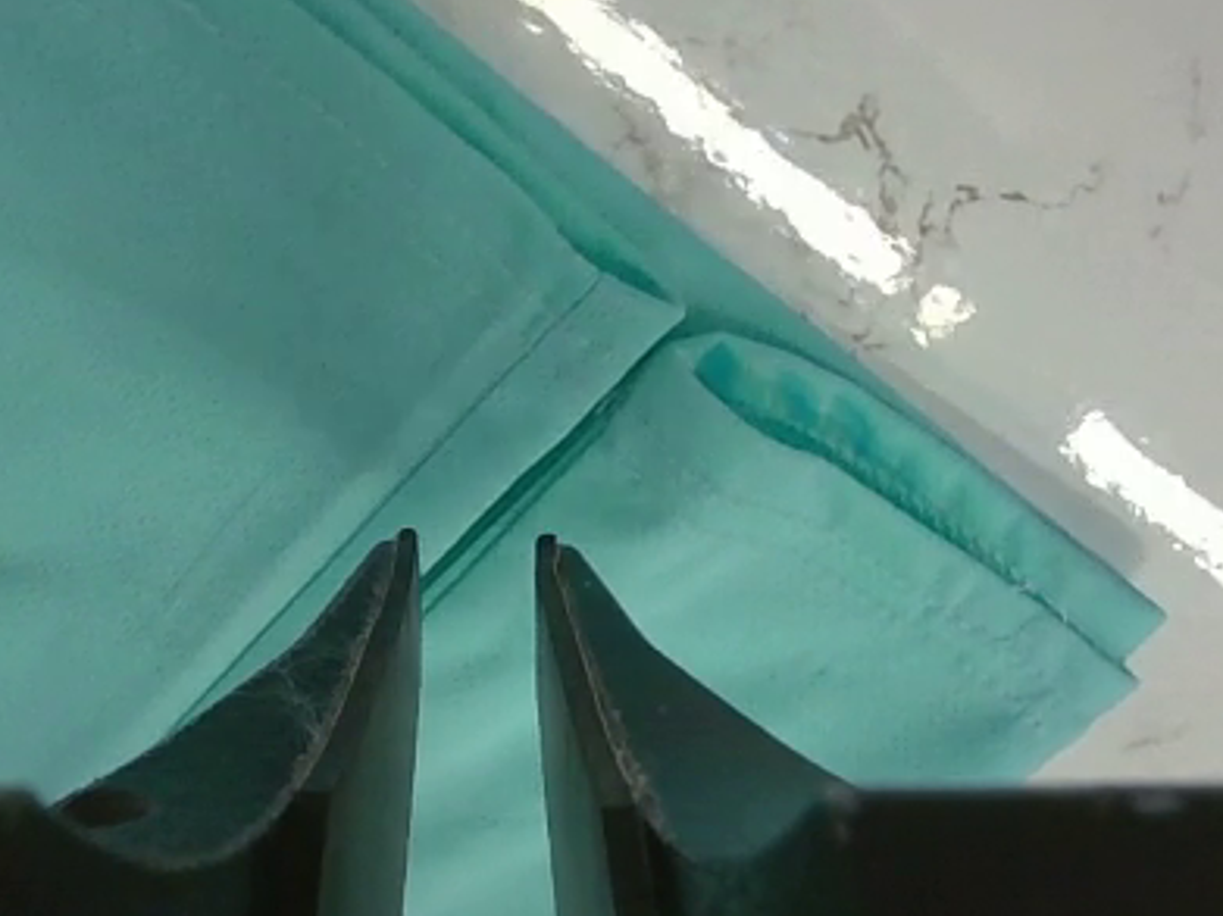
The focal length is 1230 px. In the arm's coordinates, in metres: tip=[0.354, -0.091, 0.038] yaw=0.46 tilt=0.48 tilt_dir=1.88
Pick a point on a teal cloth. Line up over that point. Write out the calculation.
Teal cloth: pixel (17, 257)
Spot straight below the gripper: (461, 492)
Gap right in the image ≈ -0.055 m
Gap up in the image ≈ 0.035 m
Image right, in the arm's axes = (cos(yaw), sin(yaw)) = (cos(0.46), sin(0.46)) = (0.896, 0.444)
Image up, in the arm's axes = (-sin(yaw), cos(yaw)) = (-0.444, 0.896)
Move = gap right × image right + gap up × image up = -0.055 × (0.896, 0.444) + 0.035 × (-0.444, 0.896) = (-0.065, 0.007) m
Goal = tip + move = (0.354, -0.091) + (-0.065, 0.007) = (0.289, -0.084) m
Length of the move = √((-0.065)² + 0.007²) = 0.065 m
Already lined up (within 0.02 m)? 0.065 ≥ 0.02, so no
